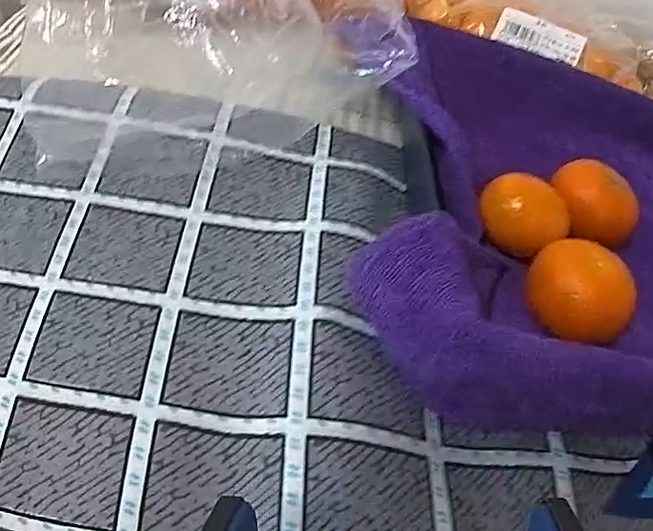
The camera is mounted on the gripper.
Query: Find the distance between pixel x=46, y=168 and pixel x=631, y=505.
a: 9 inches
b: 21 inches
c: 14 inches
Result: a: 9 inches
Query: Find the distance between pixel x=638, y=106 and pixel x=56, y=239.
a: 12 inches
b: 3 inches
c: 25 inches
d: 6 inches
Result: a: 12 inches
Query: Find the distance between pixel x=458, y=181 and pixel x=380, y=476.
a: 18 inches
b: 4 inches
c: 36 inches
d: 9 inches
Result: b: 4 inches
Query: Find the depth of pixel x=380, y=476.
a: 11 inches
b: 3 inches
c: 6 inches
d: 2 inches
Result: c: 6 inches
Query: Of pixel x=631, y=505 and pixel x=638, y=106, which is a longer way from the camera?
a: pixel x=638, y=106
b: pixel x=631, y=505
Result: a: pixel x=638, y=106
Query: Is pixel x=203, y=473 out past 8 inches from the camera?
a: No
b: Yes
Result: a: No
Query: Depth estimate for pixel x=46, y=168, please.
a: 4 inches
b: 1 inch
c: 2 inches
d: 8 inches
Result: d: 8 inches
